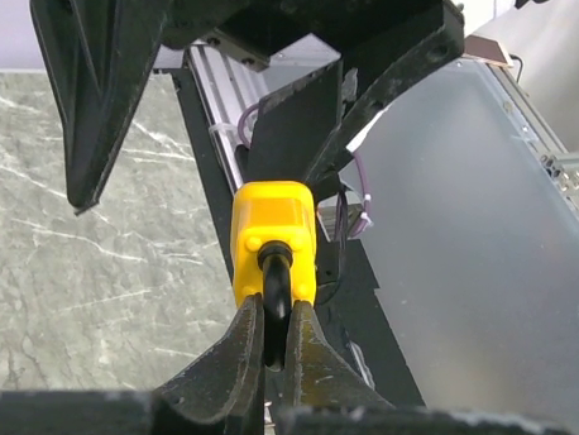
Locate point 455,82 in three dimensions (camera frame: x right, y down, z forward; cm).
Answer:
(28.2, -22.7, 84.3)

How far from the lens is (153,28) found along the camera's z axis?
14.7 cm

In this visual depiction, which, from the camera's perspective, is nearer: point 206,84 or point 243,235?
point 243,235

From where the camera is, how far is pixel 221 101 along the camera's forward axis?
65.7cm

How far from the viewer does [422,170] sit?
0.687 meters

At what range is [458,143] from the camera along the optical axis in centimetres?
74.6

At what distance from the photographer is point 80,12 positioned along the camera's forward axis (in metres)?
0.160

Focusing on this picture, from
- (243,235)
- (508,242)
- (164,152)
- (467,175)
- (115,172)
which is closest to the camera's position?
(243,235)

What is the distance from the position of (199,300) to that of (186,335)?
0.039m

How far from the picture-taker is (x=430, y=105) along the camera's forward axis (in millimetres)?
783

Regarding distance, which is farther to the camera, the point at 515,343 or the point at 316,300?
the point at 515,343

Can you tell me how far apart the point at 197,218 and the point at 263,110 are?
1.055 feet

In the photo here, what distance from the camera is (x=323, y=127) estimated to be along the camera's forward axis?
207mm

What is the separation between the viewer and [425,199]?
65.4 cm

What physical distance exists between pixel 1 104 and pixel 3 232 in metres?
0.171

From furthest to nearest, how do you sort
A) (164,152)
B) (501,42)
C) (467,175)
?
(501,42) > (467,175) > (164,152)

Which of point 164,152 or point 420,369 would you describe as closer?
point 420,369

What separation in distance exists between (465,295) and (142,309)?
0.365 m

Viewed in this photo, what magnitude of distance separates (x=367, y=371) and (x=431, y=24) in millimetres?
373

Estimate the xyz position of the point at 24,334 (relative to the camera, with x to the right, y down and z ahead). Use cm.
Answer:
(-22.8, 10.1, 42.4)

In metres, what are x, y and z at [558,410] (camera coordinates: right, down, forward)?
(0.295, 0.211, 0.517)

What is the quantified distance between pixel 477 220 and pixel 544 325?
15.8 centimetres

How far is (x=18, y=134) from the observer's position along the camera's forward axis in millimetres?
544
